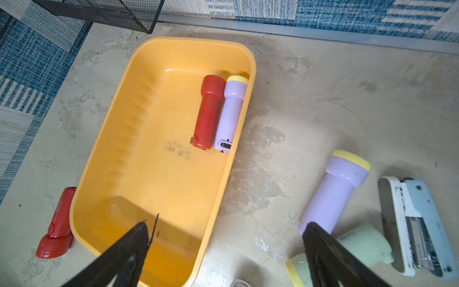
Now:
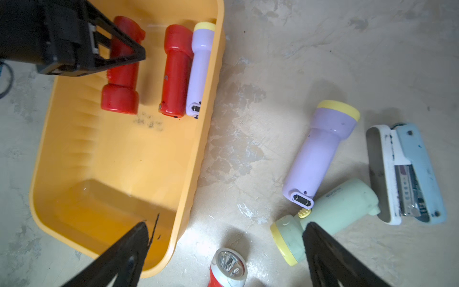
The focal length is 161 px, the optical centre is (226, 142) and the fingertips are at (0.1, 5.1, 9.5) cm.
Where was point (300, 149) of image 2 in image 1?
[316, 190]
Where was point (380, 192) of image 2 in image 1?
[393, 241]
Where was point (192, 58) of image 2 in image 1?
[224, 102]
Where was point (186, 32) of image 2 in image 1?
[220, 81]
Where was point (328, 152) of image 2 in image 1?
[343, 196]
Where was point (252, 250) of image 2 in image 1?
[266, 285]
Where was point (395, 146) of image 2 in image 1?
[405, 198]
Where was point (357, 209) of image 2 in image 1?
[371, 255]
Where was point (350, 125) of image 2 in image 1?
[362, 175]
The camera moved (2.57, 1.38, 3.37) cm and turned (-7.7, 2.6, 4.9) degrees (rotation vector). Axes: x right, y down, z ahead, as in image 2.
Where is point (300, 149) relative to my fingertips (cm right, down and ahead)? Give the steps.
Same point in image 1: (316, 190)
Lens distortion: small, but non-square pixels can throw off triangulation
Estimated depth: about 21.0 cm
Right of the camera = (x - centre x) * depth / focal length = (300 - 226) * 21.0 / 161 = 9.7 cm
Down from the camera = (y - centre y) * depth / focal length = (149 - 142) * 21.0 / 161 = 0.9 cm
From the fingertips = (right, down, depth) - fingertips = (9.7, 0.9, 21.0) - (0.1, 5.1, 9.5) = (9.6, -4.2, 11.5) cm
Would closing now pinch that exact spot? no
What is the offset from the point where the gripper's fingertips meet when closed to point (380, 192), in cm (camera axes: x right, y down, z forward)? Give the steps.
Same point in image 1: (393, 241)
Lens distortion: small
Without the rotation = (393, 241) rotated by (7.7, -2.6, -4.9) degrees = (375, 197)
Parallax in x = 375 - 380 = -5 px, too small to triangulate
Estimated depth: about 18.8 cm
Right of the camera: about 18.0 cm
Down from the camera: about 5.5 cm
From the fingertips = (right, down, depth) - fingertips = (18.0, 5.5, 18.8) - (0.1, 5.1, 9.5) = (17.9, 0.4, 9.3) cm
Would closing now pinch that exact spot? no
